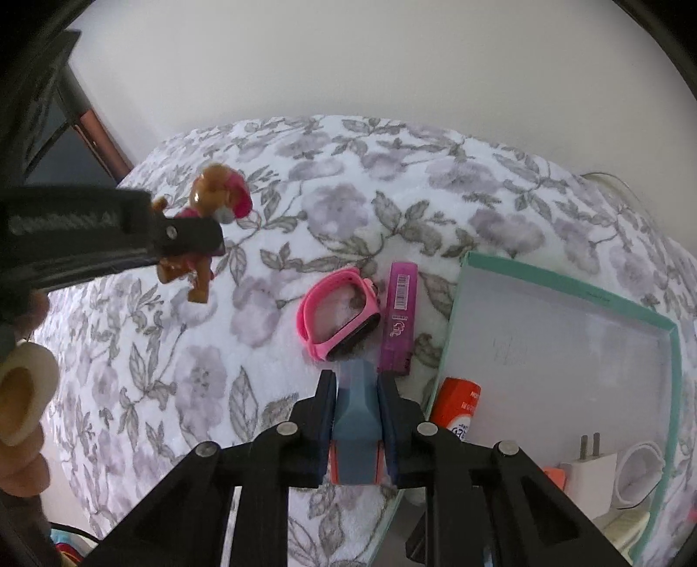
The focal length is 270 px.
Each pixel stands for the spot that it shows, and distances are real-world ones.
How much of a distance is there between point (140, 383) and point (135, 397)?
0.01m

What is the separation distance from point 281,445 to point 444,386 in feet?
0.32

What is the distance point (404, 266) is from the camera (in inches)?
7.35

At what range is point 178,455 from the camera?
6.22 inches

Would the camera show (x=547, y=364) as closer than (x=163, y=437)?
Yes

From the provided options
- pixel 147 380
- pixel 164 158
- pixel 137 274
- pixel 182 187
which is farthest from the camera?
pixel 164 158

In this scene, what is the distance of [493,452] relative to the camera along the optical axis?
6.3cm

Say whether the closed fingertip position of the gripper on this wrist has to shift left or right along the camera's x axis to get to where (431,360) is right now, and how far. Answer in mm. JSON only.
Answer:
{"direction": "right", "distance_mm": 49}

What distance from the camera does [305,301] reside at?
0.18m

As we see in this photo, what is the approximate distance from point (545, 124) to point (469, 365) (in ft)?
1.06

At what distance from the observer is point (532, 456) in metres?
0.12

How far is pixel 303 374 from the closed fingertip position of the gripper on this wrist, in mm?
58

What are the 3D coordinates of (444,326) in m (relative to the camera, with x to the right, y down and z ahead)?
(0.061, 0.013, 0.174)

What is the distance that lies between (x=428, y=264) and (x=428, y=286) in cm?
1.9

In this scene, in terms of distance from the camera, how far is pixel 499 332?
161 millimetres

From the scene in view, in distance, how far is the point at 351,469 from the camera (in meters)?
0.09

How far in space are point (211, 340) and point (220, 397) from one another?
0.05 m

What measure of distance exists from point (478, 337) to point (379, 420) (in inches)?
4.12

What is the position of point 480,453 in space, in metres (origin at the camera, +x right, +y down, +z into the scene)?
(0.038, 0.043, 0.065)

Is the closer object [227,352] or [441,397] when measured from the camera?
[441,397]

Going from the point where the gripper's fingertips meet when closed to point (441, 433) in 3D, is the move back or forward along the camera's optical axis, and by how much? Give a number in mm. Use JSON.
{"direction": "back", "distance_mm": 56}

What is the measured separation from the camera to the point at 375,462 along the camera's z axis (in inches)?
3.56

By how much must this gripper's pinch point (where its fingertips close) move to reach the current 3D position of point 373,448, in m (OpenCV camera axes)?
(0.006, 0.015, -0.041)

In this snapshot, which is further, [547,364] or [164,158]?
[164,158]

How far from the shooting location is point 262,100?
372 mm

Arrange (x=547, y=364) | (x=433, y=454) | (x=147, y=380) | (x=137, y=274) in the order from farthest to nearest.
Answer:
1. (x=137, y=274)
2. (x=147, y=380)
3. (x=547, y=364)
4. (x=433, y=454)

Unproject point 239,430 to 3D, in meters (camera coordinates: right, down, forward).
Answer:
(-0.080, 0.087, 0.163)
